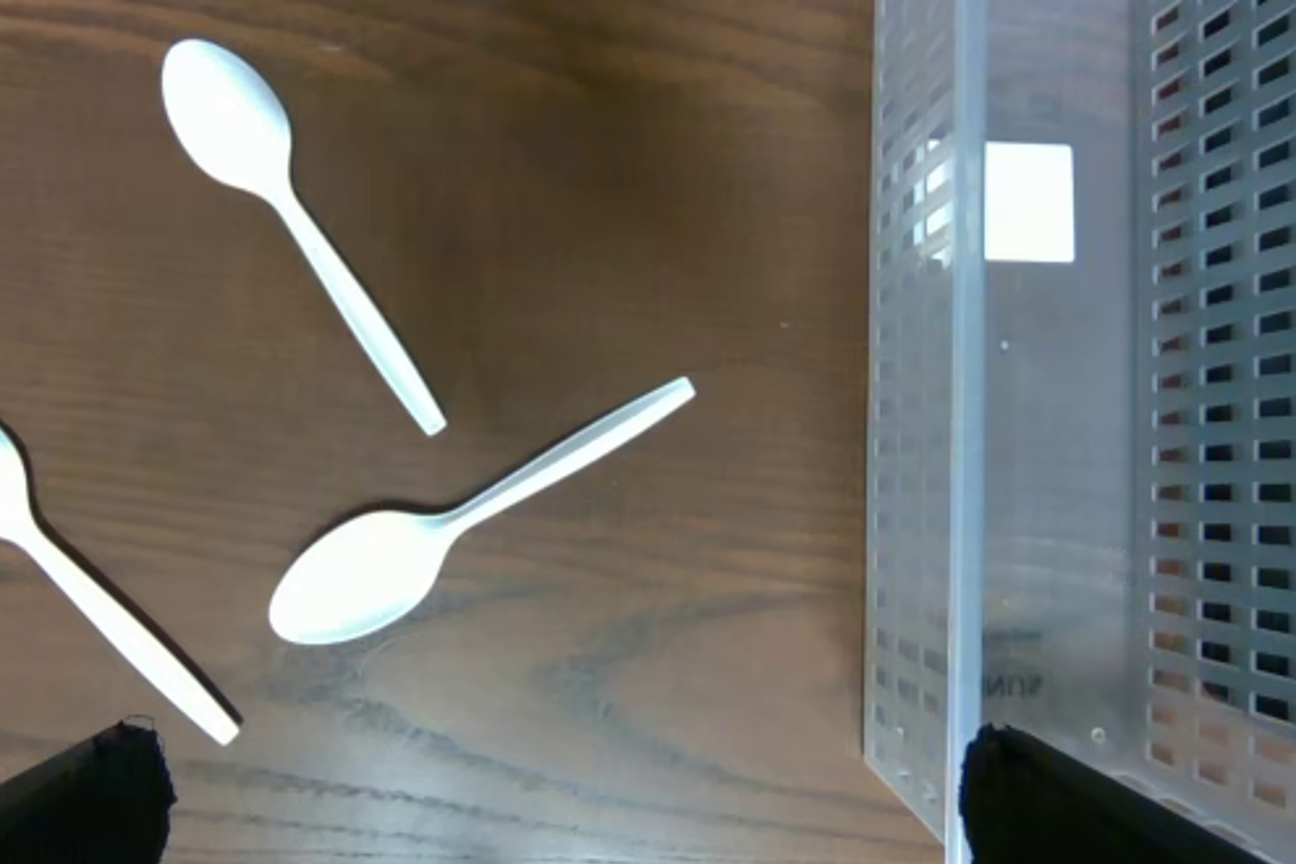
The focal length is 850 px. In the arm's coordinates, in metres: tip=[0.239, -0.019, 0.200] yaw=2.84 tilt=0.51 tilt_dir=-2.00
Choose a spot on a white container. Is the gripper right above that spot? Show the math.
White container: at (1129, 208)
Where the gripper would land: (510, 594)
Offset right in the picture ≈ 0.235 m
Offset up in the picture ≈ 0.148 m
Picture right, in the arm's axes = (cos(yaw), sin(yaw)) = (cos(2.84), sin(2.84)) = (-0.955, 0.297)
Picture up, in the arm's axes = (-sin(yaw), cos(yaw)) = (-0.297, -0.955)
Move = offset right × picture right + offset up × picture up = 0.235 × (-0.955, 0.297) + 0.148 × (-0.297, -0.955) = (-0.268, -0.072) m
Goal = tip + move = (0.239, -0.019) + (-0.268, -0.072) = (-0.029, -0.091) m
Length of the move = √((-0.268)² + (-0.072)²) = 0.278 m
Lined up (within 0.02 m)? 0.278 ≥ 0.02, so no
